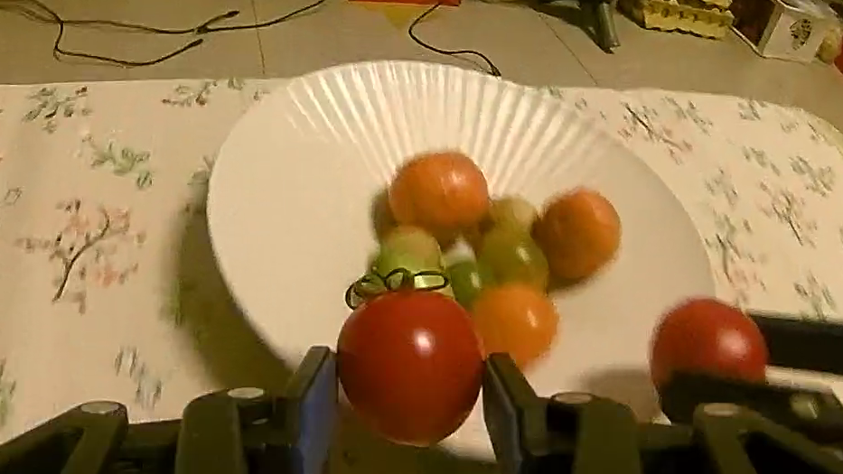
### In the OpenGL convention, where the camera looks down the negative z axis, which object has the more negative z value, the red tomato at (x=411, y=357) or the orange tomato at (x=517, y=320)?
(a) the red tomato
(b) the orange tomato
b

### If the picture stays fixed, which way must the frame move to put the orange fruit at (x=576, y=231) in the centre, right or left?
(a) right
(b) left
a

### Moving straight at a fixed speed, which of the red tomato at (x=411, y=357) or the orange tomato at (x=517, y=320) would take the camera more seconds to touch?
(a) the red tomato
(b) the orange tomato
b

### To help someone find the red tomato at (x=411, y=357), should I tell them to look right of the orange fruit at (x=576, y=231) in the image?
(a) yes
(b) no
b

